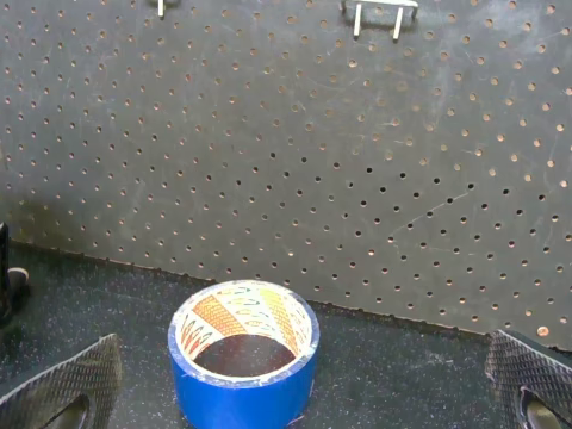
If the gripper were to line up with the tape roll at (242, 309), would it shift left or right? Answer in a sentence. Horizontally, the tape roll is offset from the gripper to the left.
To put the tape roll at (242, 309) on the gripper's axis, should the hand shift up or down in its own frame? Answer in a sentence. For pointing at the tape roll at (242, 309), the required vertical shift in the end effector's frame is down.
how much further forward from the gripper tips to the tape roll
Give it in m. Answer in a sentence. Measured along the approach axis, the fingertips are short of the tape roll by 0.141 metres.
